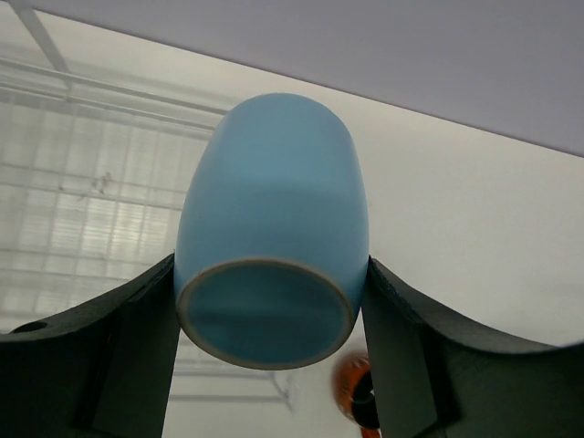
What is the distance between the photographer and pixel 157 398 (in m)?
0.11

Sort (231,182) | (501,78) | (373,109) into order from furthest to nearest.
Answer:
1. (373,109)
2. (501,78)
3. (231,182)

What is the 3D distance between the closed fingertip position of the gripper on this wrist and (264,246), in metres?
0.04

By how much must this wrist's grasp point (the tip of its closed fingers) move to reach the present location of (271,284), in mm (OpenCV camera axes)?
(0, 2, -36)

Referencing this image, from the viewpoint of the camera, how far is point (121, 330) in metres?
0.09

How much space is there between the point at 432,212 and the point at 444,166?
7.2 centimetres

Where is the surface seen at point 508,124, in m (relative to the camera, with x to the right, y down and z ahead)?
(0.321, -0.142, 0.520)

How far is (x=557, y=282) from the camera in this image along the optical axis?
589 millimetres

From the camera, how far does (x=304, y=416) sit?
1.466ft

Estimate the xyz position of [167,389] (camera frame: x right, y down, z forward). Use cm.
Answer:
(-4.2, 5.7, 12.0)

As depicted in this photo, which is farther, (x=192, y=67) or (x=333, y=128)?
(x=192, y=67)

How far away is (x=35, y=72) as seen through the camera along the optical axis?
375 millimetres

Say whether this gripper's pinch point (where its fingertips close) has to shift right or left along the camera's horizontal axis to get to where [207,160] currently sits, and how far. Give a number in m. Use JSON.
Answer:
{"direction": "left", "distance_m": 0.027}

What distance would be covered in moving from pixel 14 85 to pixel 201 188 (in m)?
0.37

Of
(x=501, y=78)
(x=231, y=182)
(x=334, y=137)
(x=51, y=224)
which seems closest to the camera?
(x=231, y=182)

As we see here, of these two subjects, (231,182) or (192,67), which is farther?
(192,67)

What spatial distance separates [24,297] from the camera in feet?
1.19

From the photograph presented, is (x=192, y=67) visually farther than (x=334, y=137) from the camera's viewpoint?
Yes

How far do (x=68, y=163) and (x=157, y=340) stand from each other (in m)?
0.35

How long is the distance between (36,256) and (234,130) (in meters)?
0.33

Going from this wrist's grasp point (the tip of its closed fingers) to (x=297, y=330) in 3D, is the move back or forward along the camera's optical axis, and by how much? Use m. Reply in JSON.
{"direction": "back", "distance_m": 0.024}

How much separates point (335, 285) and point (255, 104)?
9.5 cm

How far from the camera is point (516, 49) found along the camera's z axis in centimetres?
34.6

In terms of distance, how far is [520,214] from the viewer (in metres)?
0.57

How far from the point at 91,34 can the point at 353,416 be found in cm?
52.2

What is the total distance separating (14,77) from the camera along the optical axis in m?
0.37

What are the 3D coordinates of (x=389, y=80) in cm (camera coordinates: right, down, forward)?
(12.1, -17.3, 43.7)
